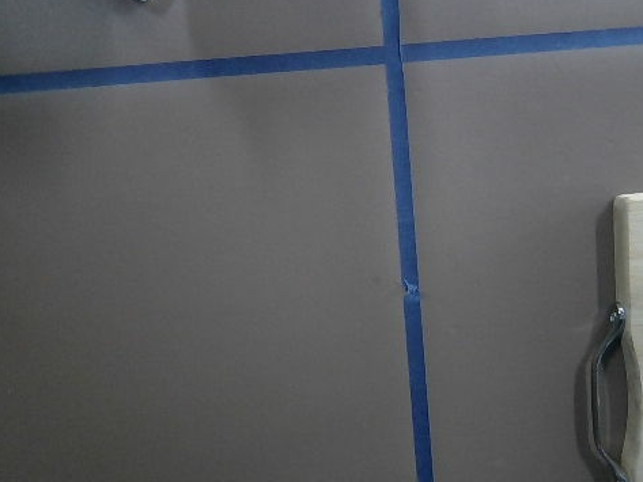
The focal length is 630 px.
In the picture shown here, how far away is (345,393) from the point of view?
0.371 m

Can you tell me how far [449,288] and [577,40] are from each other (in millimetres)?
156

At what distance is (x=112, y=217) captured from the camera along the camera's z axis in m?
0.362

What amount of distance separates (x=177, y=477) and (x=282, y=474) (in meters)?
0.062

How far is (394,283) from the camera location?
0.362 m

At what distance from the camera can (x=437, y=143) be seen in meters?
0.351

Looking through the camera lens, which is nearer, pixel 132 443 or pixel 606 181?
pixel 606 181

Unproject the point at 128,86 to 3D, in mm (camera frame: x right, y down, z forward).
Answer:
(-105, -85, 353)

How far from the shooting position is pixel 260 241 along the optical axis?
0.362 meters

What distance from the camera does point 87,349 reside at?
0.373 metres

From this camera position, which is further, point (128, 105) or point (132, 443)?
point (132, 443)

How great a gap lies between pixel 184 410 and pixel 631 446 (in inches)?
10.32

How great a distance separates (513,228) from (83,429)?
0.275 metres

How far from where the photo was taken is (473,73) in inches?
13.61

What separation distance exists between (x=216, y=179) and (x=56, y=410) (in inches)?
6.46

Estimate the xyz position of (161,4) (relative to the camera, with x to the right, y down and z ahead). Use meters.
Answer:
(-0.086, -0.128, 0.347)

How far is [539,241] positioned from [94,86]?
26.2 cm

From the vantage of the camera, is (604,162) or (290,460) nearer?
(604,162)

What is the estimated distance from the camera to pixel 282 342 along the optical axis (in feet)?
1.210

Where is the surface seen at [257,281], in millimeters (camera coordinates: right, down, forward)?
(-36, 23, 365)

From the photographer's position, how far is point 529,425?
370 mm
